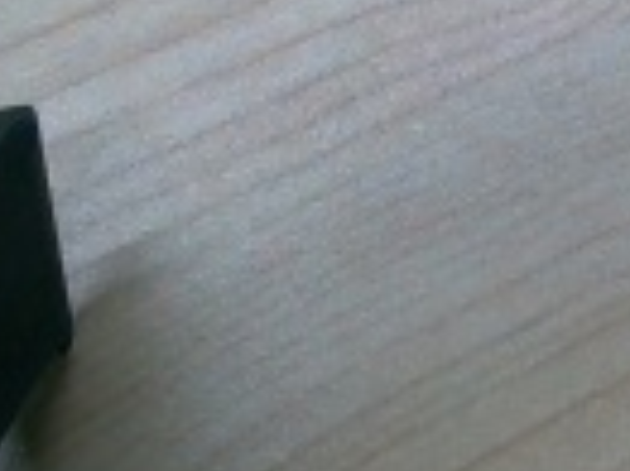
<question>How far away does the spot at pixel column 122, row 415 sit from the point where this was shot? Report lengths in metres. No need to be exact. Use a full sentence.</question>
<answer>Looking through the camera, the spot at pixel column 122, row 415 is about 0.10 m away.</answer>
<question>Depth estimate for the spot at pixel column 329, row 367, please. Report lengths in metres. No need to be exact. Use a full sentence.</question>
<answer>The image puts the spot at pixel column 329, row 367 at a depth of 0.10 m.</answer>
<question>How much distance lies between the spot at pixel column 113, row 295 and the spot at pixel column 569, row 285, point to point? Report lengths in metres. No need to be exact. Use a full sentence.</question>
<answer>Measured in 3D, the distance from the spot at pixel column 113, row 295 to the spot at pixel column 569, row 285 is 0.04 m.</answer>
